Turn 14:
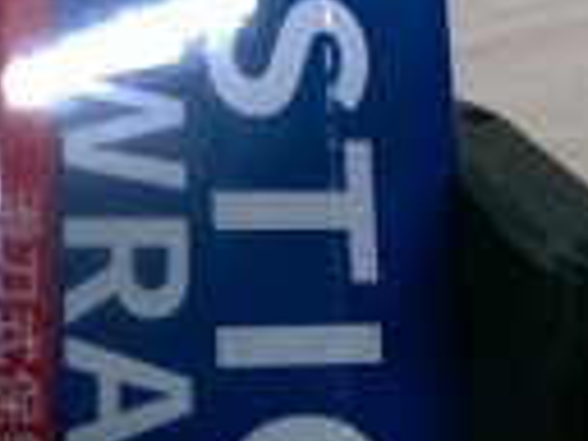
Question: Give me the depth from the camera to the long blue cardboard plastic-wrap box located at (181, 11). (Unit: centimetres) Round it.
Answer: Around 8 cm.

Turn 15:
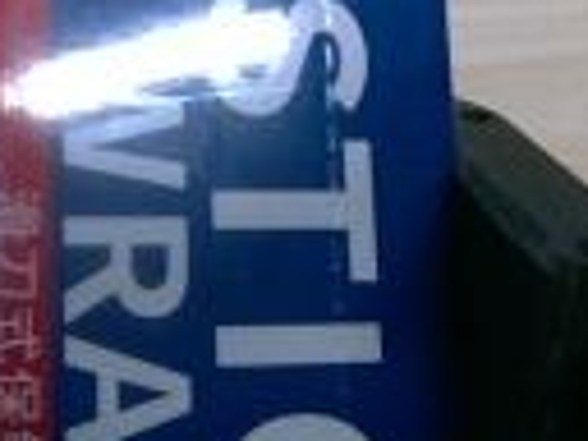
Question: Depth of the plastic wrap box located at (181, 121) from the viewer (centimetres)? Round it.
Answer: Around 8 cm.

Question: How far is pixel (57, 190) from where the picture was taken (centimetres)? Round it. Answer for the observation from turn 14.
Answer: Around 8 cm.

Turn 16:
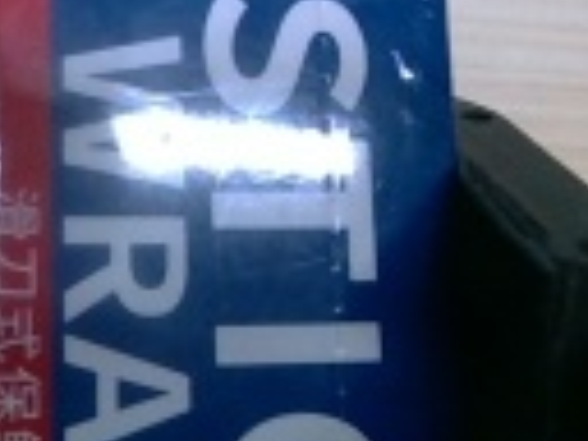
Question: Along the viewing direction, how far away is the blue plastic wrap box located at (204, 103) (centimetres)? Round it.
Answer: Around 8 cm.

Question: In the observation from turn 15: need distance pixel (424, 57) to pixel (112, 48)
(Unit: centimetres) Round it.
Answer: Around 3 cm.

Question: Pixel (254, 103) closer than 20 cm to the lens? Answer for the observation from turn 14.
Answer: Yes.

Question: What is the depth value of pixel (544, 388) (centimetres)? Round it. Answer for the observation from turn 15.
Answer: Around 8 cm.

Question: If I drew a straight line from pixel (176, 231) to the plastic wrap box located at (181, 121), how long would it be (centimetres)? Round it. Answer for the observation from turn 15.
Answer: Around 1 cm.

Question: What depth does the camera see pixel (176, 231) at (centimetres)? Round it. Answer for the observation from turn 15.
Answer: Around 8 cm.

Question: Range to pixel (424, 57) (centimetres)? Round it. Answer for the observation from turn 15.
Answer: Around 9 cm.

